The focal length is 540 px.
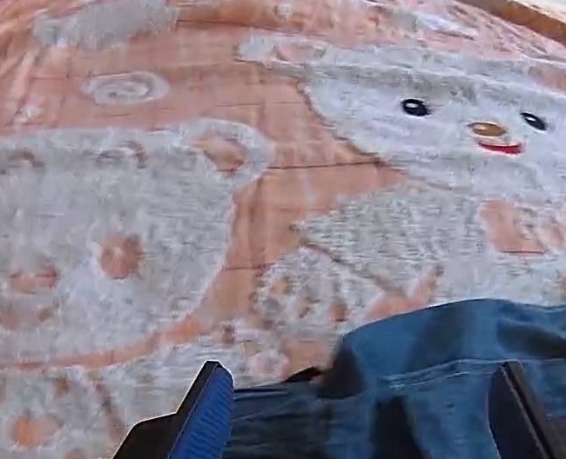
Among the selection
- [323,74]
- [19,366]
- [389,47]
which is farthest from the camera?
[389,47]

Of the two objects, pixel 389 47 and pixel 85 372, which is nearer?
pixel 85 372

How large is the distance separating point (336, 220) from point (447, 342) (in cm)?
11.8

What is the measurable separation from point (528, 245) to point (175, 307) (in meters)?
0.219

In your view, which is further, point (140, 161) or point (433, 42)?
point (433, 42)

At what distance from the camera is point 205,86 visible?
420mm

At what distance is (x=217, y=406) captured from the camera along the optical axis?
108mm

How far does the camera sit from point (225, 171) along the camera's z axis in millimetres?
336

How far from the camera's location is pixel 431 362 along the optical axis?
0.205 meters

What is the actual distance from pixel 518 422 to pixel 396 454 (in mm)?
94

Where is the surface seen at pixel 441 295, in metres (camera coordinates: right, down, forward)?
(0.086, 0.036, 0.281)

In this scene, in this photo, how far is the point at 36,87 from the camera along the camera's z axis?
41.1 cm

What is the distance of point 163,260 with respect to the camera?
283 mm

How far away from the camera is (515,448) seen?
8.6 centimetres

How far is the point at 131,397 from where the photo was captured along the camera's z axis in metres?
0.221

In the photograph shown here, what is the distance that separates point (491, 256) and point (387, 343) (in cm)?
12.7

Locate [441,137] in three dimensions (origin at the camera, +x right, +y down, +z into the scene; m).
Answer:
(0.119, -0.071, 0.391)

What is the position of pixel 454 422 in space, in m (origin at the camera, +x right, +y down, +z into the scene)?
(0.061, 0.070, 0.177)

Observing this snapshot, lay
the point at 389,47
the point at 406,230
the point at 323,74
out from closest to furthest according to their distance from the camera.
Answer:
the point at 406,230, the point at 323,74, the point at 389,47

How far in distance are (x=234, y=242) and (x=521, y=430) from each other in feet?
0.738

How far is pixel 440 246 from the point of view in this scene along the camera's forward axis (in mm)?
307

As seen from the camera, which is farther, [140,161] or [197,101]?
[197,101]

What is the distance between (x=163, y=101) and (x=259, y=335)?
227 millimetres
